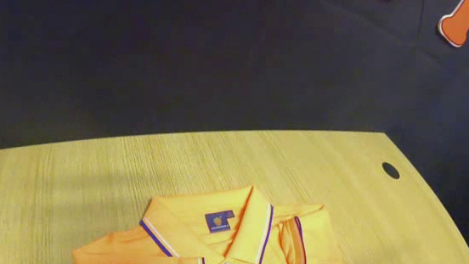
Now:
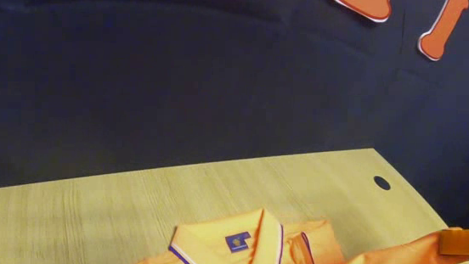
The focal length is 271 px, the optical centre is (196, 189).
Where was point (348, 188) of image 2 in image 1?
[353, 173]
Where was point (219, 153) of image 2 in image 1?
[211, 124]
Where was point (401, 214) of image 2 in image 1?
[407, 206]
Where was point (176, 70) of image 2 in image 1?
[160, 29]
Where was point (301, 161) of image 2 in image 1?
[302, 140]
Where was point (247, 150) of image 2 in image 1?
[243, 123]
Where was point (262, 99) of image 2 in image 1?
[259, 66]
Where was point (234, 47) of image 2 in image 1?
[227, 6]
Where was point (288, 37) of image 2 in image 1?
out of view
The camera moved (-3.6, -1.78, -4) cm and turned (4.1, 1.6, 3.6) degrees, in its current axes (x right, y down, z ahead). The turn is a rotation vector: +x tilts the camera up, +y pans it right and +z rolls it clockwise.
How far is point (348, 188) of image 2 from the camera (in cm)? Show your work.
Same point in image 1: (353, 173)
Lens distortion: too large to triangulate
Estimated depth ≈ 51.1 cm
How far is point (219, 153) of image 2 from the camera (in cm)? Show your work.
Same point in image 1: (211, 124)
Lens distortion: too large to triangulate
Estimated depth ≈ 48.9 cm
